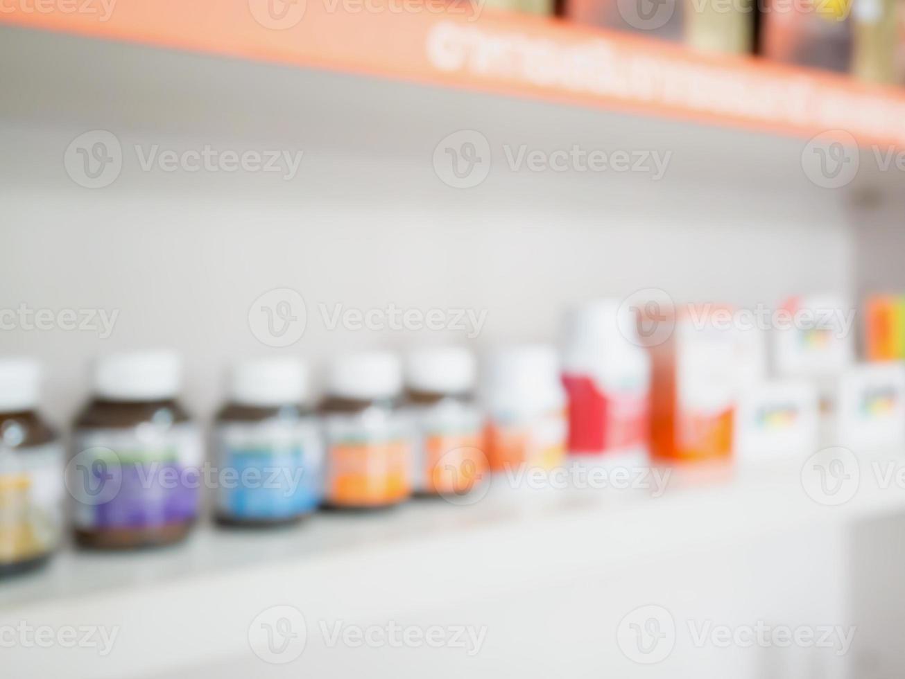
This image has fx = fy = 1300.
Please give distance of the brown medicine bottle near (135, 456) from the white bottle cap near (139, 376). 4.7 cm
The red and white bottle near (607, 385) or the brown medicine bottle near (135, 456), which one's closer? the brown medicine bottle
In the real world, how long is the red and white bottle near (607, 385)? 10.9 cm
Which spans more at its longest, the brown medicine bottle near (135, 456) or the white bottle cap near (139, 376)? the brown medicine bottle
